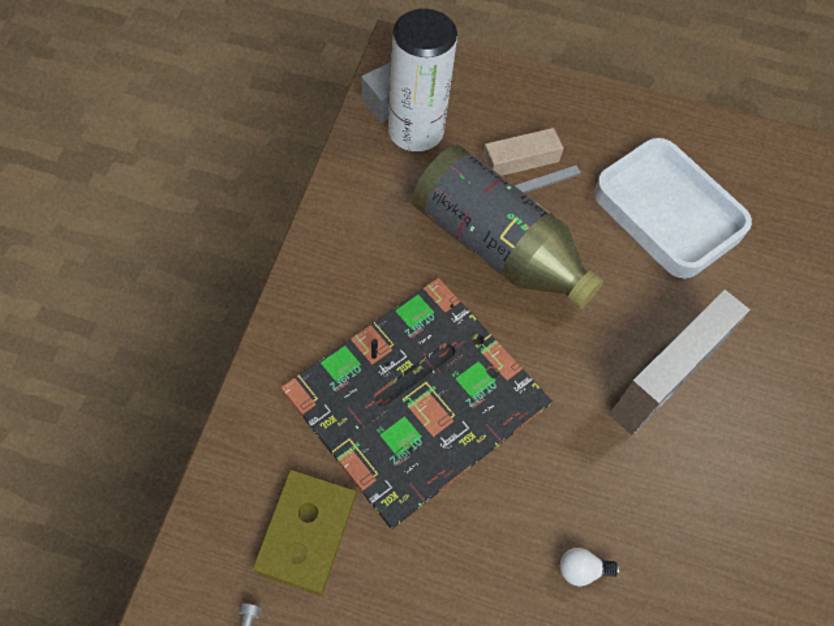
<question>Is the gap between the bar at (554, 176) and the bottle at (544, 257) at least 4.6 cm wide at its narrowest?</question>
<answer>No.</answer>
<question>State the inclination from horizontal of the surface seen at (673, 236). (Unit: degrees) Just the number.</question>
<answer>0</answer>
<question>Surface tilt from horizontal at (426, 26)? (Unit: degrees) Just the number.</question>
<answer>0</answer>
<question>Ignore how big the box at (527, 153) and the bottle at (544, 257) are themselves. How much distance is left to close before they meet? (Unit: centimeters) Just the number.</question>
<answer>2.0</answer>
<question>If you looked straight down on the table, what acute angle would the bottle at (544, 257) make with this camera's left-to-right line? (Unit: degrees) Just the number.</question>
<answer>42</answer>
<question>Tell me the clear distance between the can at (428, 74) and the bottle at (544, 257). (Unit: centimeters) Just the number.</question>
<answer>3.7</answer>
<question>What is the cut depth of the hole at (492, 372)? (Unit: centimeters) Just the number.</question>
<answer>0.4</answer>
